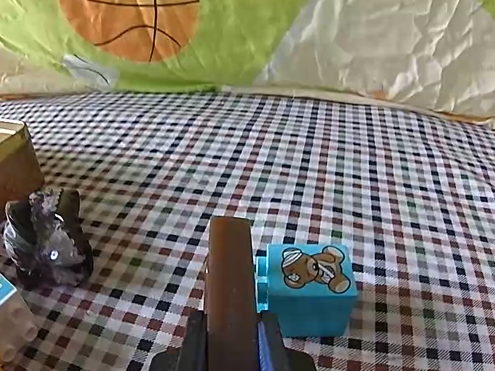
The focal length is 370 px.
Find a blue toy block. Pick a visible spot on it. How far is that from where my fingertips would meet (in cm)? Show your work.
Where the fingertips would meet: pixel (231, 327), depth ≈ 12.9 cm
Blue toy block: pixel (305, 283), depth ≈ 14.9 cm
Forward = object depth - fingertip depth = 14.9 - 12.9 = 2.0 cm
Right of the fingertips ≈ 3.1 cm
Down from the fingertips ≈ -1.3 cm
Total distance = √(forward² + right² + down²) = √(2.0² + 3.1² + (-1.3)²) = 3.9 cm
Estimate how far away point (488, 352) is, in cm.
14.4
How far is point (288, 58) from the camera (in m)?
0.333
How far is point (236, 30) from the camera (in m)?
0.320
